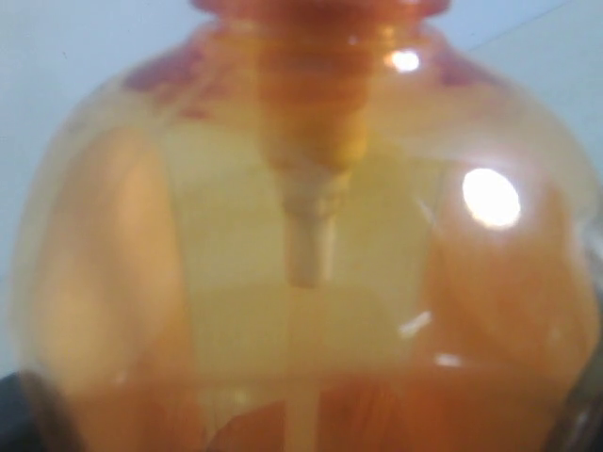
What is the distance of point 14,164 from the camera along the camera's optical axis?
0.465 metres

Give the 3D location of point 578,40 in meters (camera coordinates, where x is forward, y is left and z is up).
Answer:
(0.446, -0.266, 0.157)

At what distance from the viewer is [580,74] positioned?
0.401 metres

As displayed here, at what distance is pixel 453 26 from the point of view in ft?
1.590

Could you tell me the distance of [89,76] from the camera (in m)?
0.432

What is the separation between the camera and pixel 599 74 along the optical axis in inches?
15.39

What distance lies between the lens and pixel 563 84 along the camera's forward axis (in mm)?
400

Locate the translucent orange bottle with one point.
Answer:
(301, 245)

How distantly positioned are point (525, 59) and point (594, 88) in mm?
92

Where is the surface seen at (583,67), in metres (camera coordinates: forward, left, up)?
(0.409, -0.248, 0.120)

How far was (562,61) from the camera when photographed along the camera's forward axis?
429mm

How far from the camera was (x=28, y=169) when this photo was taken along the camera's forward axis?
1.539 ft
